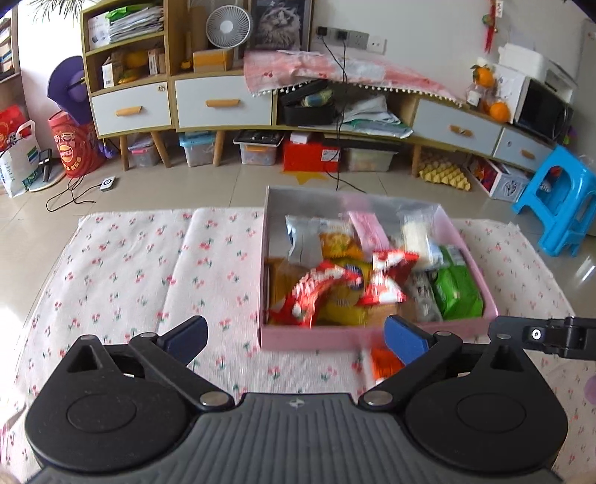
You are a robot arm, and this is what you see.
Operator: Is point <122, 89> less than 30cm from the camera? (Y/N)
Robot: N.
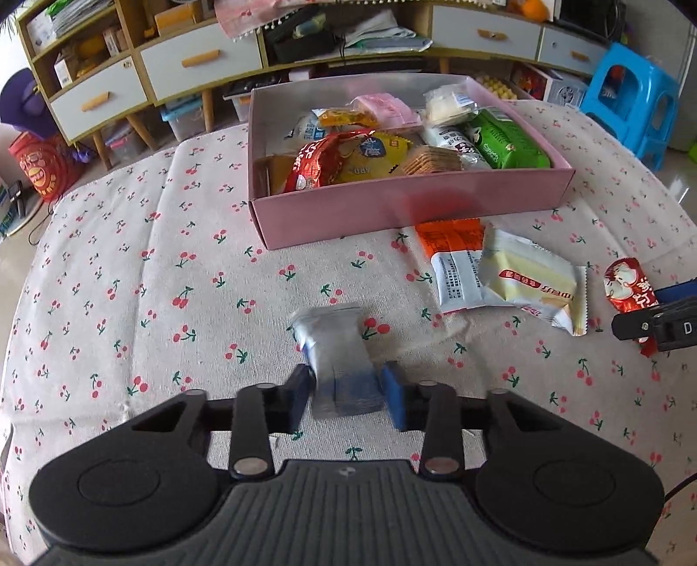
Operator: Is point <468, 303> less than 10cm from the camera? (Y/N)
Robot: N.
